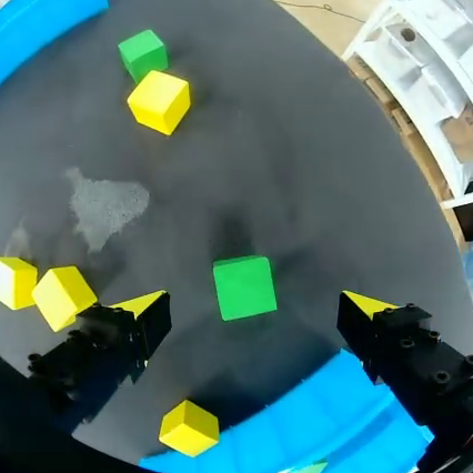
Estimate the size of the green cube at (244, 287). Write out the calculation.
Physical span ≈ 3.0 cm
Edge pixels: (217, 292), (274, 282)
Span in pixels = sqrt((274 - 217)^2 + (292 - 282)^2) = 58 px
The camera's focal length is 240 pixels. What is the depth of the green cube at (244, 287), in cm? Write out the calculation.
Depth = focal length * physical span / span in pixels = 240 * 3.0 / 58 = 12.4 cm
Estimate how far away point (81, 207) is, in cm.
12.9
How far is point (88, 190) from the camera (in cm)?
13.2
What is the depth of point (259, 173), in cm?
15.8
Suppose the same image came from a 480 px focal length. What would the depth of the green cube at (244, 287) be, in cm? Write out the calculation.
Depth = focal length * physical span / span in pixels = 480 * 3.0 / 58 = 24.8 cm
